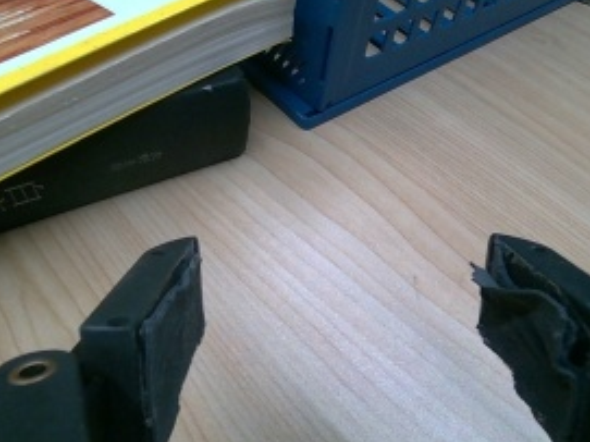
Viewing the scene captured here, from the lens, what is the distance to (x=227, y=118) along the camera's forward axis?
0.175 meters

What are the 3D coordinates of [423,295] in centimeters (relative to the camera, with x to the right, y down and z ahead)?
(4.6, 2.6, 16.7)

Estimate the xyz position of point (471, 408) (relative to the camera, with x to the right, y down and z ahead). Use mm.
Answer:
(55, 58, 144)

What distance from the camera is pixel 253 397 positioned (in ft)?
0.456

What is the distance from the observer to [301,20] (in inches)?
7.51

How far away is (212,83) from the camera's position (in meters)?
0.165

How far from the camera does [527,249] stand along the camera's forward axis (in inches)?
3.45

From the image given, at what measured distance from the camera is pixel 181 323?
0.083 m

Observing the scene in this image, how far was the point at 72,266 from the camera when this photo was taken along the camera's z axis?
0.158m

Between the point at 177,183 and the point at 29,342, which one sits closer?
the point at 29,342

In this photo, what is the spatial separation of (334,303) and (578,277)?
3.66 inches

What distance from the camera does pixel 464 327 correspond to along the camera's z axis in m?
0.161

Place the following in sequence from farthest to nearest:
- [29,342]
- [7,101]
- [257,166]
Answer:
[257,166], [29,342], [7,101]

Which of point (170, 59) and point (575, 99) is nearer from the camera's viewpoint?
point (170, 59)

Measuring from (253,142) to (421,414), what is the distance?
0.125 m

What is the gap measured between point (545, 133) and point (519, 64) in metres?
0.058

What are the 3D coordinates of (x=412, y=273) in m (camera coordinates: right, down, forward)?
(0.043, 0.019, 0.172)

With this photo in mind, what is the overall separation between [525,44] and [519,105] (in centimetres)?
6.3

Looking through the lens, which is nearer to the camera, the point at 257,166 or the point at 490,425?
the point at 490,425

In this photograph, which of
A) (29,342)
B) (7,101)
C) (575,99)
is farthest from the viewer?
(575,99)

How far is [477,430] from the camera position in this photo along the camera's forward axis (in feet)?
0.460

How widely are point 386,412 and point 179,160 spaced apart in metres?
0.114

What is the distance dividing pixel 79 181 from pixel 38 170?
14 mm
